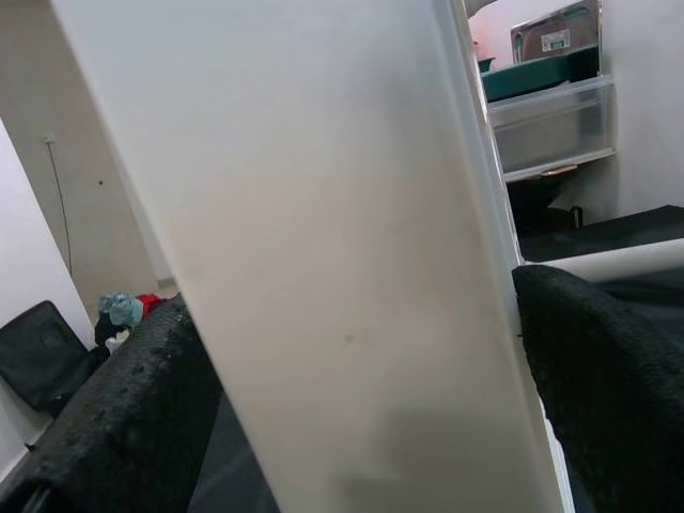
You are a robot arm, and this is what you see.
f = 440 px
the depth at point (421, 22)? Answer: around 6.3 centimeters
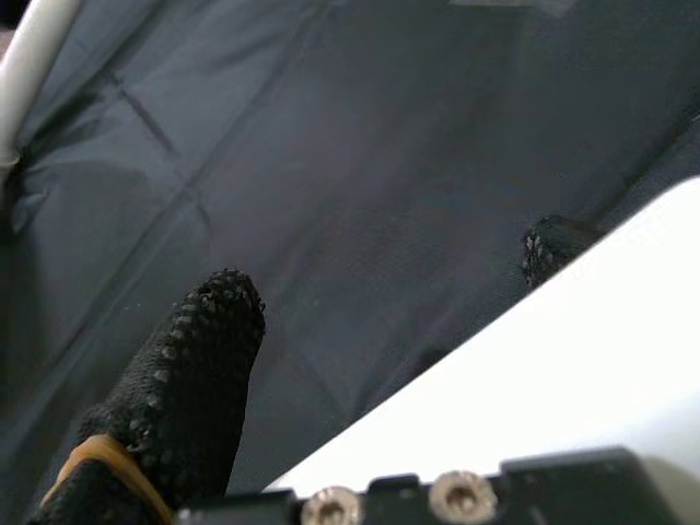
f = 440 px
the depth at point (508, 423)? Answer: around 5.8 centimeters
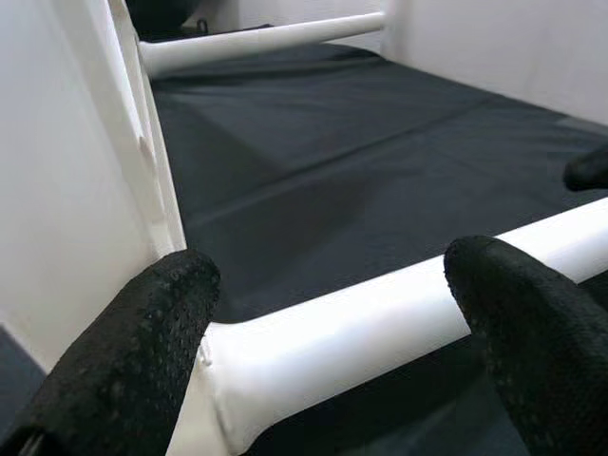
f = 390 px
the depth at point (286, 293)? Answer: around 22.2 centimeters
